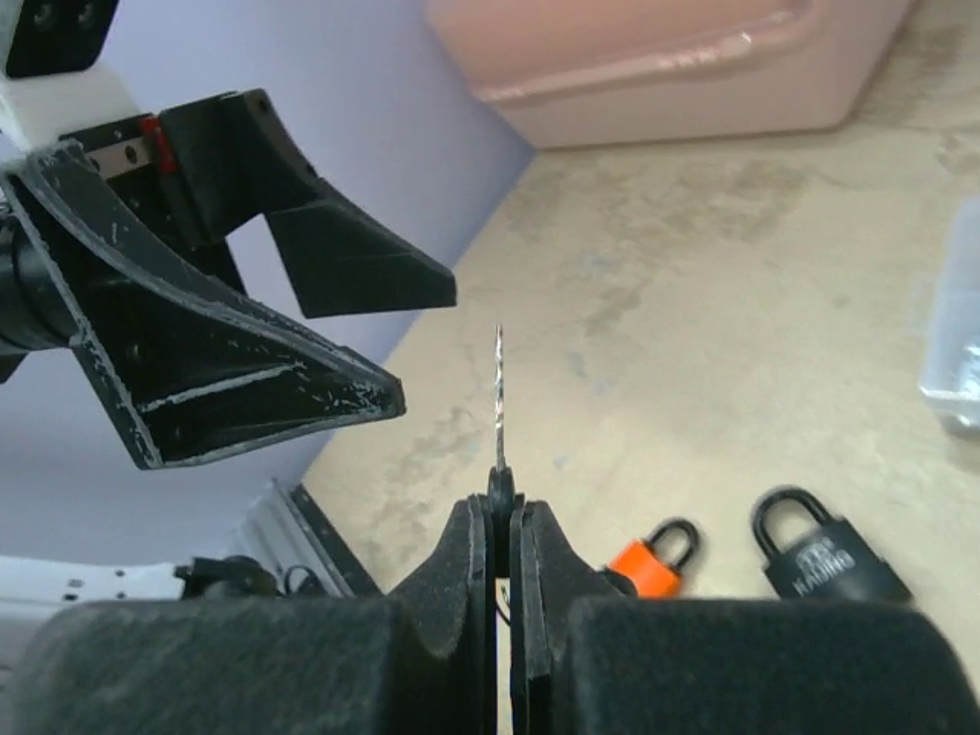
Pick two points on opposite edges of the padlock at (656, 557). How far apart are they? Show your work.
Real span ≈ 3.8 cm
Opposite edges: (638, 540), (682, 583)
Span in pixels = √((682 − 638)² + (583 − 540)²) = 62 px
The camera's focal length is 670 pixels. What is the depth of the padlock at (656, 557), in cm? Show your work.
Depth = focal length × real span / span in pixels = 670 × 3.8 / 62 = 41.1 cm
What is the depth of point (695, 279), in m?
0.538
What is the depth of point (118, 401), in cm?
20.2
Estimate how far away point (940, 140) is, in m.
0.459
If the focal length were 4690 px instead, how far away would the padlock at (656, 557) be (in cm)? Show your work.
Depth = focal length × real span / span in pixels = 4690 × 3.8 / 62 = 287.5 cm
